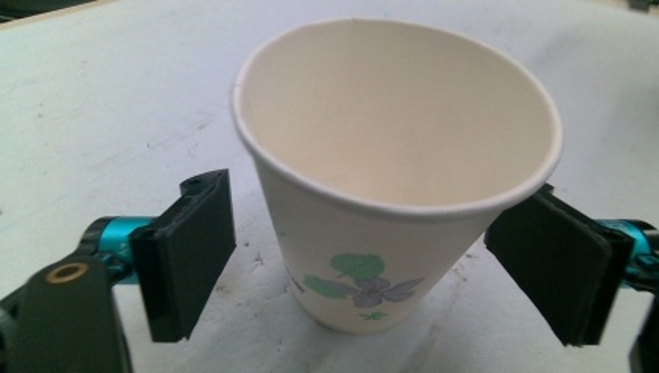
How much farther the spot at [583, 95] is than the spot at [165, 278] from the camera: 6.5 inches.
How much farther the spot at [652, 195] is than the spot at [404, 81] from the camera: 2.8 inches.
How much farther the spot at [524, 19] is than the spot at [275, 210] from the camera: 10.0 inches.
